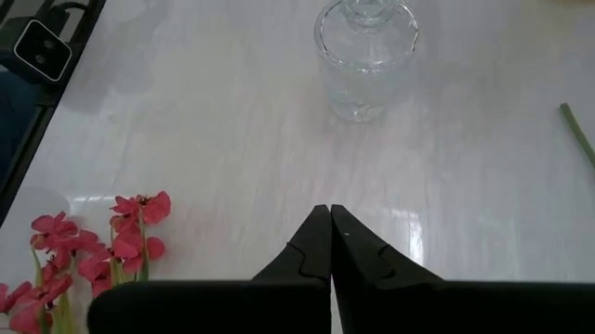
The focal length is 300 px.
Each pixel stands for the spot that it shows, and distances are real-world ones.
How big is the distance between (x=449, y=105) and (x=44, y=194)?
36.1cm

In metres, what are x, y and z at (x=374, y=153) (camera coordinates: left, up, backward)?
(-0.061, 0.012, -0.248)

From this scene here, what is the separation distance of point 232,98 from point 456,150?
0.658 feet

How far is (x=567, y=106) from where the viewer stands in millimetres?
248

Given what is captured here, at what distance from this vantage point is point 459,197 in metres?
0.23

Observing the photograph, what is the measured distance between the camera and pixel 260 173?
0.820 feet

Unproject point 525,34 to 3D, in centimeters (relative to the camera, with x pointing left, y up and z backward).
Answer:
(-21.1, 12.6, -27.9)

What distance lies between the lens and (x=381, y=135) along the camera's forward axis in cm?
25.3

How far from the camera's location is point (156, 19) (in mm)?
330

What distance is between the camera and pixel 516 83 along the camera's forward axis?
26.0 cm

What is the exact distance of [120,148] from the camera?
0.27m

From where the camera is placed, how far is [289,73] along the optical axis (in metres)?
0.29

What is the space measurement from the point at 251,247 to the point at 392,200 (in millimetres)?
114

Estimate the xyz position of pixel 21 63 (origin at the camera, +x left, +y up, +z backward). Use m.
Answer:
(0.247, 0.093, -0.263)

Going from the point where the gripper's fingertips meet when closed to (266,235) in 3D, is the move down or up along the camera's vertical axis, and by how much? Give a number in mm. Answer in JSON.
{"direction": "down", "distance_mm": 33}

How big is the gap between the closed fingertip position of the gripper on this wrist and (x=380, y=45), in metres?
0.13

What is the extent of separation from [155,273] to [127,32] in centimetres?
26.1

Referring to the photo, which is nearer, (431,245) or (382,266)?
(382,266)

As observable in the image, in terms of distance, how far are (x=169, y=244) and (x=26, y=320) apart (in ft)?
0.32

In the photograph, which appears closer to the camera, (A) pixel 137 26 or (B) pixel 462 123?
(B) pixel 462 123

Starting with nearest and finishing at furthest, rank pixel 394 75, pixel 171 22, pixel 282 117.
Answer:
pixel 394 75 < pixel 282 117 < pixel 171 22

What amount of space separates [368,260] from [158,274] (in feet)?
0.69

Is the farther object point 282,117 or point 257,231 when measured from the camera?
point 282,117

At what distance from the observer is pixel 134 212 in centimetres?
21.4

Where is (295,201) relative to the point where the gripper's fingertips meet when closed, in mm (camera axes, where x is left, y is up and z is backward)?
(15, -8, -129)

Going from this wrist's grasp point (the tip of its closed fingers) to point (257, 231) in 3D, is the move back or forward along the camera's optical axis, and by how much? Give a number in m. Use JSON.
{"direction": "forward", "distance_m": 0.123}

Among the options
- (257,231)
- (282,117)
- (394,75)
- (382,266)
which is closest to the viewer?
(382,266)
